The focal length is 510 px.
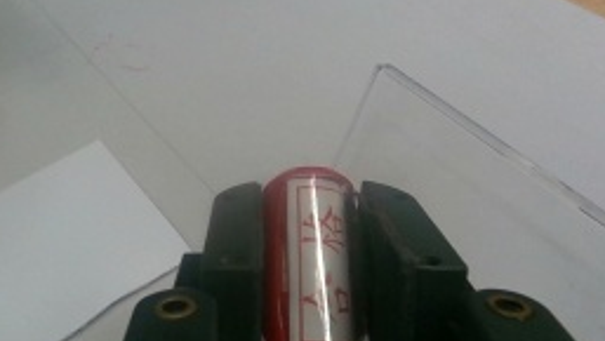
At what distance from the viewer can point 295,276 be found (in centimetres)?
8.5

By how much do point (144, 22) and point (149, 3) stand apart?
0.081 feet

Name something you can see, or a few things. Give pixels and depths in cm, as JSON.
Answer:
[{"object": "red stamp", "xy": [309, 269], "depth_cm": 8.6}]

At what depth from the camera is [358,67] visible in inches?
13.35

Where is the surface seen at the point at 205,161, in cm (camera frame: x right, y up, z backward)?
(-5.4, 0.5, -28.3)

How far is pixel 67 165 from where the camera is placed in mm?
279

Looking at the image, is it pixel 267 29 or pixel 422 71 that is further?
pixel 267 29

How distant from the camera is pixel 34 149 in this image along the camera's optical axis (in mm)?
286

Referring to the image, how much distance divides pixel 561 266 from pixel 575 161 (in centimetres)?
8.1

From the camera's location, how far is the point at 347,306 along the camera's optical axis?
8.4cm

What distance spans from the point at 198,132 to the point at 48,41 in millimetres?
148

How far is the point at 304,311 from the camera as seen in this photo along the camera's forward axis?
8.2 cm

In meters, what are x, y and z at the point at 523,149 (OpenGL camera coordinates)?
(0.123, 0.011, -0.295)

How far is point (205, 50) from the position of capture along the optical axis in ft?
1.141

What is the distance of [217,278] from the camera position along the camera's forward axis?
0.072 meters

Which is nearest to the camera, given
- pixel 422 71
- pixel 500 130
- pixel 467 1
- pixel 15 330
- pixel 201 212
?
pixel 15 330

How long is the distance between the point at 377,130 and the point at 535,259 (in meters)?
0.094

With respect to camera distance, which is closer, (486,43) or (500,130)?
(500,130)
